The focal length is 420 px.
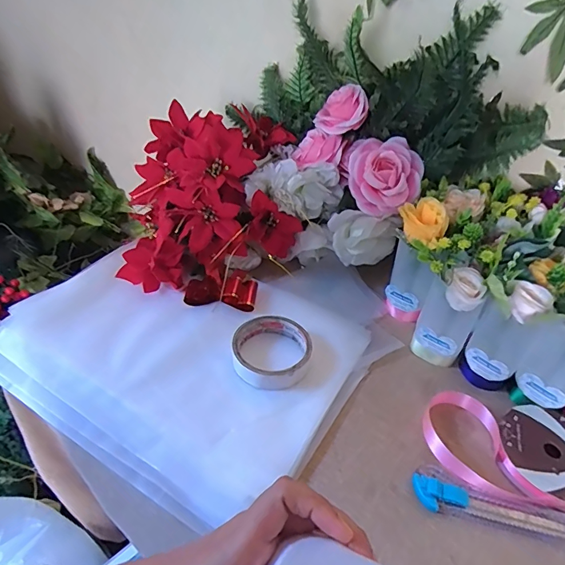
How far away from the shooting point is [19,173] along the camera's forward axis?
1.042m

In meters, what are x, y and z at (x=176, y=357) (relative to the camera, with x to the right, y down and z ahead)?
(-0.116, 0.083, 0.460)

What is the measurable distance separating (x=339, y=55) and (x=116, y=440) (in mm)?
533

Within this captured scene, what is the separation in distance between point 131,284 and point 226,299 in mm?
134

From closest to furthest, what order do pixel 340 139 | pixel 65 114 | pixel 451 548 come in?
pixel 451 548, pixel 340 139, pixel 65 114

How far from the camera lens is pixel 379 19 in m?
0.552

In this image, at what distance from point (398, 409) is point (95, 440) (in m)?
0.302

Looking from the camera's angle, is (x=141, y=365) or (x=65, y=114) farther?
(x=65, y=114)

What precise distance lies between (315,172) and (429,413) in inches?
12.95

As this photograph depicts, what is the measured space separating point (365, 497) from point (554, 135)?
464mm

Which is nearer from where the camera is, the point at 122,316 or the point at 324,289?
the point at 122,316

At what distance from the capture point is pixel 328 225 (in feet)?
1.844

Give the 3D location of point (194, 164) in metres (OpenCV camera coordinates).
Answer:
(-0.109, -0.146, 0.520)

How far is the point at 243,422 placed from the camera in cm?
40.7

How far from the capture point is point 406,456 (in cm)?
39.9

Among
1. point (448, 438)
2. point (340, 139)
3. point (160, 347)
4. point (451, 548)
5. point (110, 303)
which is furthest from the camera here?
point (340, 139)

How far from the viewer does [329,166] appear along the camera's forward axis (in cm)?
56.0

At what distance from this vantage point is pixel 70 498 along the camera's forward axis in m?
0.632

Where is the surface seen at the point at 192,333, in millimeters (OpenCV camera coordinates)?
(-106, 60, 493)

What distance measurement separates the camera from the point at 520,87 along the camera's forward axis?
1.654ft

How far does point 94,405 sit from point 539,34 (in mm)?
611

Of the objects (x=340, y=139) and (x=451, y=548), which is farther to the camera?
(x=340, y=139)

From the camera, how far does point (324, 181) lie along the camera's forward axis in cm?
57.0
